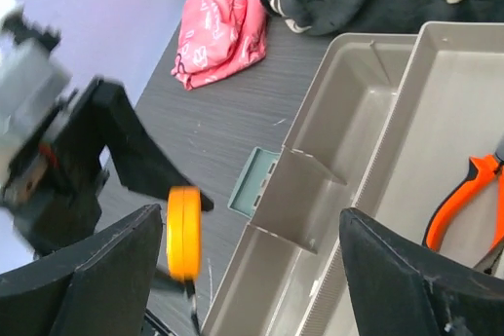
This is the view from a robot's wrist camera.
Input: Relative to where the hand is now, is the tape measure located at <182, 231> left or right?
Output: Left.
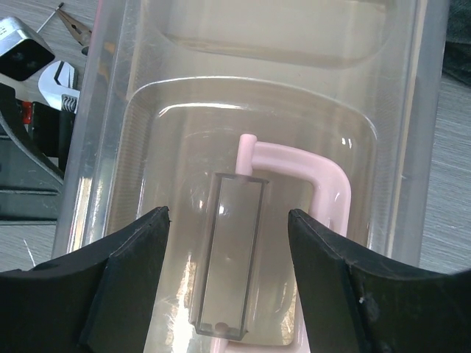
Input: Relative to where the hand is now, is the wrench located at <54, 76> left or right?
Output: Left.
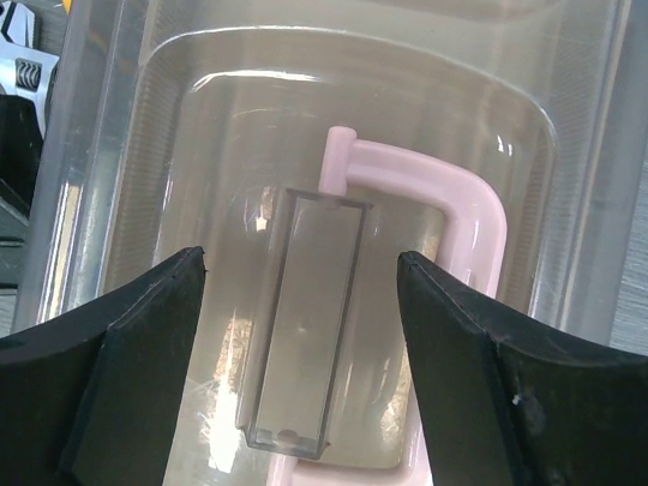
Input: Relative to where the hand is now, is the wrench located at <18, 36> left or right?
Output: Left.
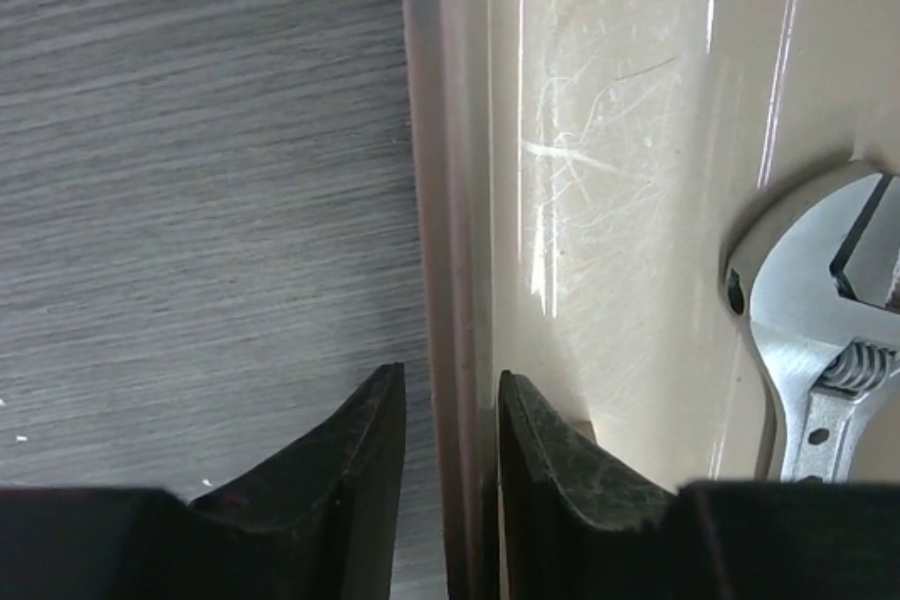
Input: Relative to where the hand is now, is the wrench left or right?
Output: Right.
